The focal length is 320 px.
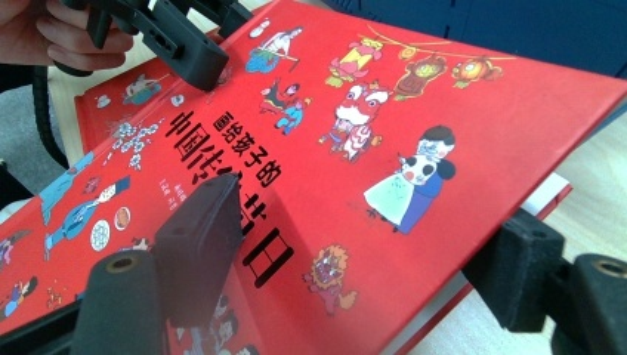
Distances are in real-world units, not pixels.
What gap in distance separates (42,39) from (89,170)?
0.378 ft

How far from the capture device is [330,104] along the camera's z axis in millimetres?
106

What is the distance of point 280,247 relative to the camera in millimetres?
84

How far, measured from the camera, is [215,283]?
0.073 m

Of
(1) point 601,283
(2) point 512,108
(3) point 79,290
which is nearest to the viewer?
(1) point 601,283

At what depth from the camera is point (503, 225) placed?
0.066 meters

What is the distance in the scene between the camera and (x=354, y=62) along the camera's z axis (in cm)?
11.5

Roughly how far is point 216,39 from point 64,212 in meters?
0.158

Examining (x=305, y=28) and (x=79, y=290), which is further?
(x=305, y=28)

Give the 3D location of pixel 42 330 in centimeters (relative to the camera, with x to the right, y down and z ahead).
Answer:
(-4.6, 2.6, 5.4)

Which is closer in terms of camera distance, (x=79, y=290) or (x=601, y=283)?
(x=601, y=283)

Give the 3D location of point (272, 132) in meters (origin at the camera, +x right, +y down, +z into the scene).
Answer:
(-0.014, -0.016, 0.114)

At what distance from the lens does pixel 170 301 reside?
0.063 meters

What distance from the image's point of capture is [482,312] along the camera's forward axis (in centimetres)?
13.8

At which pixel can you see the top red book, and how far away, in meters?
(333,111), 0.104 meters

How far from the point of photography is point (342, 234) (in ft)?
0.257

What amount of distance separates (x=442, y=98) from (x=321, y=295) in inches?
2.37

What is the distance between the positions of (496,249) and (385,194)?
26 mm
